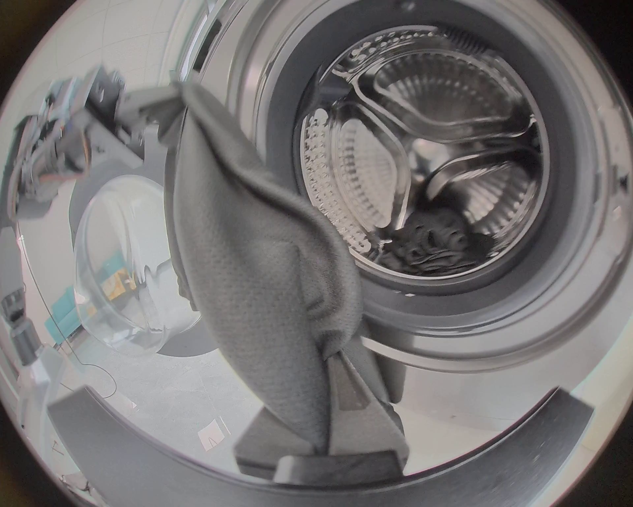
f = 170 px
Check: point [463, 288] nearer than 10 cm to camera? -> no
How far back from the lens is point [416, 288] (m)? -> 0.204 m
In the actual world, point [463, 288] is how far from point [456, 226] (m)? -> 0.102 m
